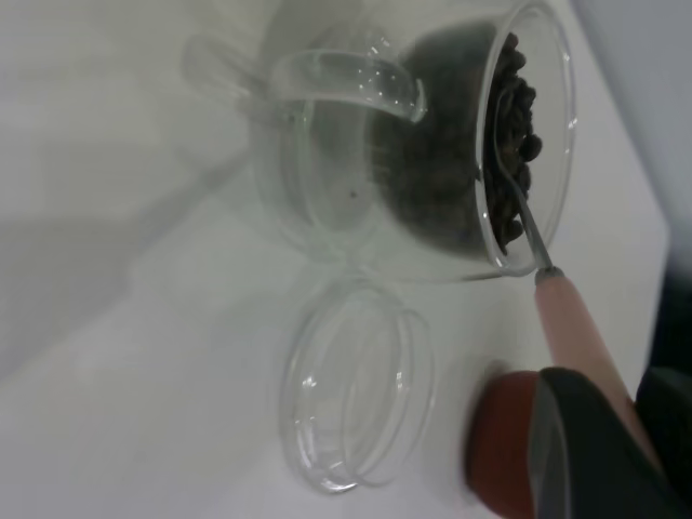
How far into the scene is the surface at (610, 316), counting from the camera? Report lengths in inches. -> 26.0 in
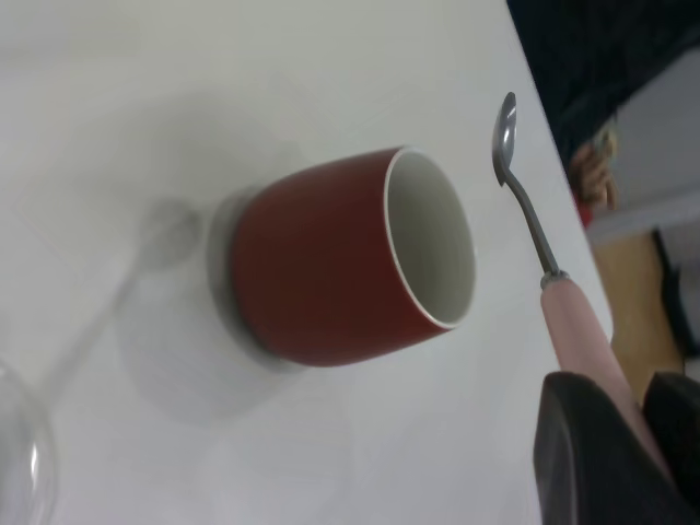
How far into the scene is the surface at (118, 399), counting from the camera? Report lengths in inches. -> 9.5 in
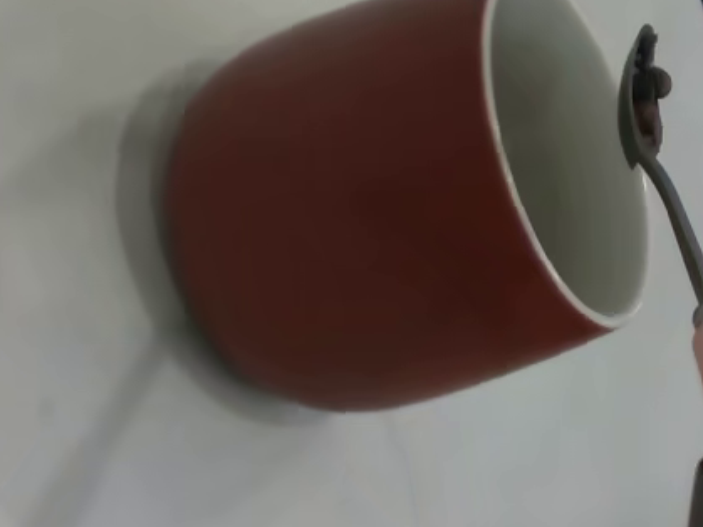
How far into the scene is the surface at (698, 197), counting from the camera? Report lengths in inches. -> 24.1 in
